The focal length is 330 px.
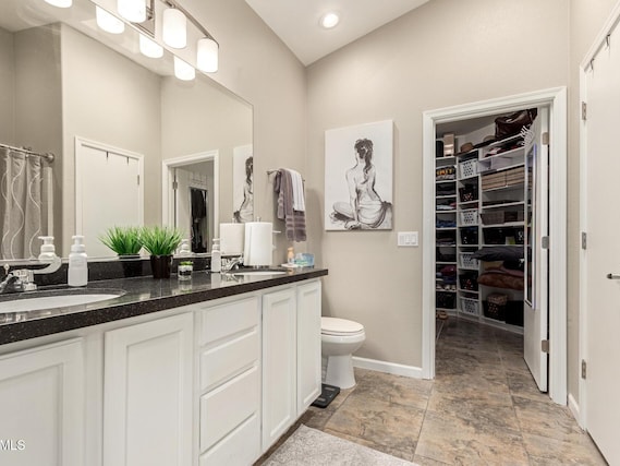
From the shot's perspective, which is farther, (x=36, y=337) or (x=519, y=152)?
(x=519, y=152)

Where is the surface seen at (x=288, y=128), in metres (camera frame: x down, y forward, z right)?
(-0.88, 2.80, -0.19)

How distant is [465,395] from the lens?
2.33 metres

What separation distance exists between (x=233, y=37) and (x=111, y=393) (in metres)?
2.15

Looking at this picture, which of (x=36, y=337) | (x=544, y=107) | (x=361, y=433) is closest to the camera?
(x=36, y=337)

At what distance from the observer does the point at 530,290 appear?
2.62 m

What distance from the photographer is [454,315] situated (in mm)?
4655

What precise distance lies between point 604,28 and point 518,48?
0.76m

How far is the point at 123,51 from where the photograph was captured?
1.54 m

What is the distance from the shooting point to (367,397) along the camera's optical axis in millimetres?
2280

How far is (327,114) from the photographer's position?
9.84ft

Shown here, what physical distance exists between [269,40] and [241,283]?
2070 millimetres

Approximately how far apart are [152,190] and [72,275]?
601 millimetres

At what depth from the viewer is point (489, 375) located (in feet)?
8.77

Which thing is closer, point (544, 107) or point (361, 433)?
point (361, 433)

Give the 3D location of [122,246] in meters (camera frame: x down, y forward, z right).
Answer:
(0.06, 1.51, -0.87)

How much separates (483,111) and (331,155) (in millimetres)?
1171

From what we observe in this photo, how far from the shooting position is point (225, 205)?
83.7 inches

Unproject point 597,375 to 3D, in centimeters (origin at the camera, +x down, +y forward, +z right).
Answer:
(71, 173, 143)

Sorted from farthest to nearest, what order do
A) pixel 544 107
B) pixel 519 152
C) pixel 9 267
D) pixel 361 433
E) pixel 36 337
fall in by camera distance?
1. pixel 519 152
2. pixel 544 107
3. pixel 361 433
4. pixel 9 267
5. pixel 36 337

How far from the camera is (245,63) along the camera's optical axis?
2.30 m

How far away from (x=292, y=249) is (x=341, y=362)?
3.05 feet
